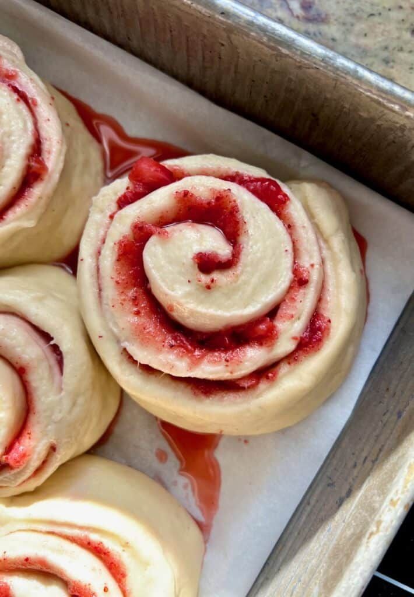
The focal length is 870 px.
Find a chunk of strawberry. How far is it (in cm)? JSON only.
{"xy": [150, 174], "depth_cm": 24.4}
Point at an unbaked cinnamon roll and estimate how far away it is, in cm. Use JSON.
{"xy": [221, 291], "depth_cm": 23.3}
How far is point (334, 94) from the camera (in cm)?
23.4
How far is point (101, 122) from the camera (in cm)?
27.5
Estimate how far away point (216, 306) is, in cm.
23.2
